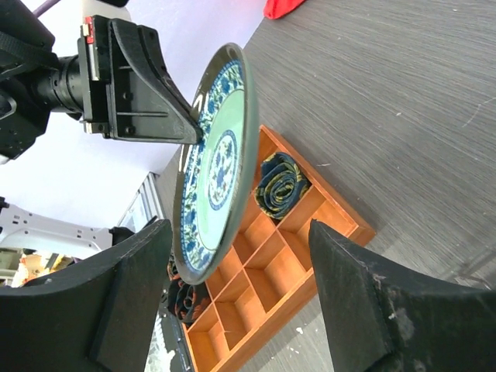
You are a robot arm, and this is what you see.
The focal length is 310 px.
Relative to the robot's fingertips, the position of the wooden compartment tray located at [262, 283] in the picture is lower.
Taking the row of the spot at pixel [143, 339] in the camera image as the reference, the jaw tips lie above it.
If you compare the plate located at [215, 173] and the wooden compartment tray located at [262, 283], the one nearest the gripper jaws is the plate.
